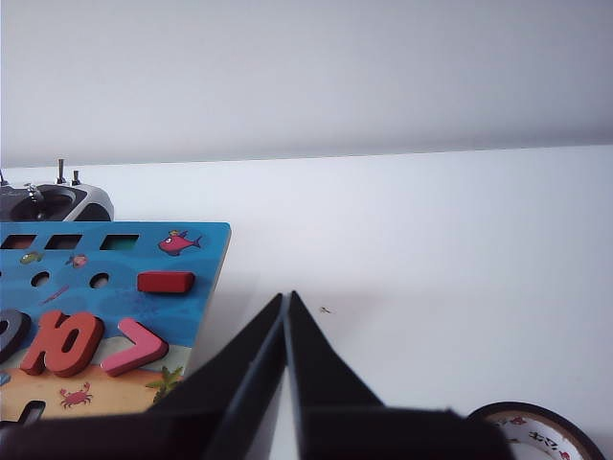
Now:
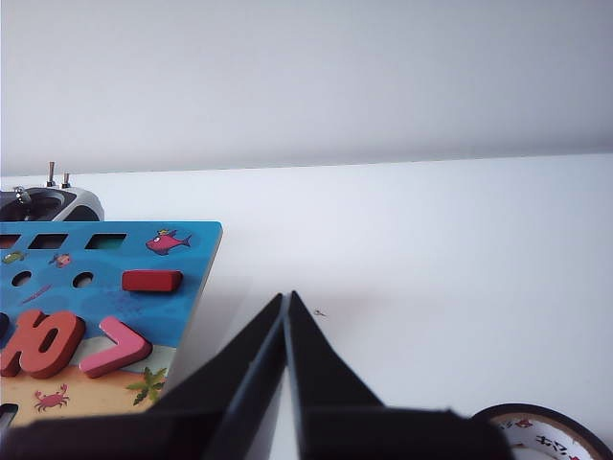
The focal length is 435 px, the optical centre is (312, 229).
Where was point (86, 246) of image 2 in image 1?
[101, 247]
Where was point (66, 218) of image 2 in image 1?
[78, 217]
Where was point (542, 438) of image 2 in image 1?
[535, 434]
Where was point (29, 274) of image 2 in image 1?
[47, 275]
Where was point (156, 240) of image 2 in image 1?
[168, 240]
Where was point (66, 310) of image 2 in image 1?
[85, 310]
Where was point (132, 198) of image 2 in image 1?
[139, 191]
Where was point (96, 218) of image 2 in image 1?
[107, 217]
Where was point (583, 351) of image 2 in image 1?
[576, 349]
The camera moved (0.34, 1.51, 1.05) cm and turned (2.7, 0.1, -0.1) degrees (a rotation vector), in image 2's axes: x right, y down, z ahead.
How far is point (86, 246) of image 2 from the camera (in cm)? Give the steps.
Same point in image 1: (101, 247)
Lens distortion: small
Without the rotation = (101, 247) rotated by (-2.7, -0.1, 0.1) degrees = (99, 267)
Parallax in y = 267 - 246 = 21 px
Pixels from centre = 267 - 229 = 38 px
Depth = (focal length × move down - pixels from centre × move ahead) / parallax = (435 × 1.51 - 38 × 1.05) / 21 = (656.85 - 39.9) / 21 = 616.95 / 21 = 29.4 cm
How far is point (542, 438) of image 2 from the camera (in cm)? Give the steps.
Same point in image 1: (535, 434)
Lens distortion: small
Without the rotation = (535, 434) rotated by (-2.7, -0.1, 0.1) degrees = (539, 460)
Parallax in y = 460 - 438 = 22 px
Pixels from centre = 460 - 229 = 231 px
Depth = (focal length × move down - pixels from centre × move ahead) / parallax = (435 × 1.51 - 231 × 1.05) / 22 = (656.85 - 242.55) / 22 = 414.3 / 22 = 18.8 cm
